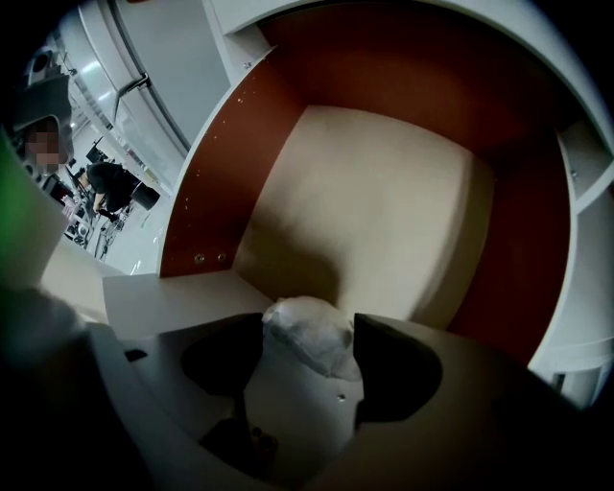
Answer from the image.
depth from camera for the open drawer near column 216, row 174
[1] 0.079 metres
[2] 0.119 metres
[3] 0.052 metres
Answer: 2
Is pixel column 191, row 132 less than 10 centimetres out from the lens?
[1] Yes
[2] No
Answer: 2
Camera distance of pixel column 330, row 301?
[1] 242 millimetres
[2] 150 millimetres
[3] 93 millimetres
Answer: 2
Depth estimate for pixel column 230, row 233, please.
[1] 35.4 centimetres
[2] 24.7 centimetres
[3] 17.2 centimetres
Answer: 3
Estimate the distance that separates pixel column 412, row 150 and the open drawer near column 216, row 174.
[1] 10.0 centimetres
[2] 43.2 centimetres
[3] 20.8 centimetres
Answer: 3
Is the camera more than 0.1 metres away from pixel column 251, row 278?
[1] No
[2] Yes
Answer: 2
